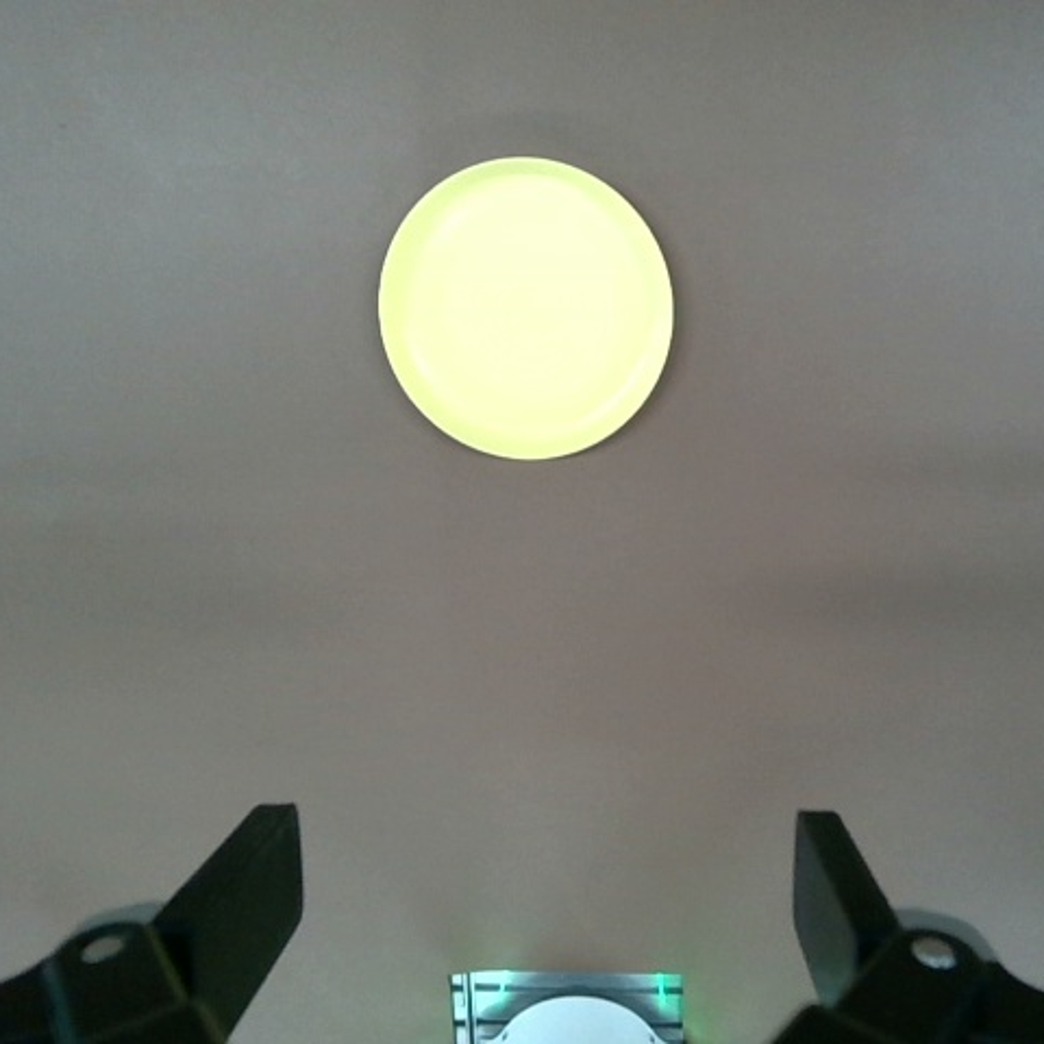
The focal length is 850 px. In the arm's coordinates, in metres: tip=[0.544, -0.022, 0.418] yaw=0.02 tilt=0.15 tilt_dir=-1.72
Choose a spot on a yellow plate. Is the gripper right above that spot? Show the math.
Yellow plate: at (527, 305)
Where the gripper would land: (605, 448)
Error right in the picture: about -0.048 m
Error up in the picture: about 0.095 m
Picture right, in the arm's axes = (cos(yaw), sin(yaw)) = (cos(0.02), sin(0.02)) = (1.000, 0.020)
Picture up, in the arm's axes = (-sin(yaw), cos(yaw)) = (-0.020, 1.000)
Move = error right * picture right + error up * picture up = -0.048 * (1.000, 0.020) + 0.095 * (-0.020, 1.000) = (-0.050, 0.094) m
Target = tip + move = (0.544, -0.022) + (-0.050, 0.094) = (0.494, 0.072) m
Length of the move = sqrt((-0.050)^2 + 0.094^2) = 0.106 m
Lined up (within 0.02 m)? 0.106 >= 0.02, so no
